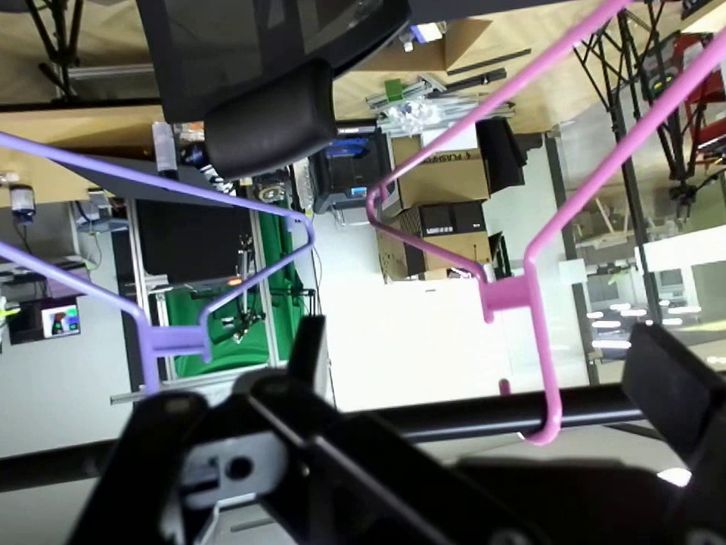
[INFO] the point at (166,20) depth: 1.0 meters
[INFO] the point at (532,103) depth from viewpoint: 4.1 meters
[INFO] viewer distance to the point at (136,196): 2.2 meters
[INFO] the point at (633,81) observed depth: 3.2 meters
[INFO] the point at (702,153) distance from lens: 2.9 meters
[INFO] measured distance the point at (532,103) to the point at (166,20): 3.5 meters
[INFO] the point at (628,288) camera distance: 4.4 meters
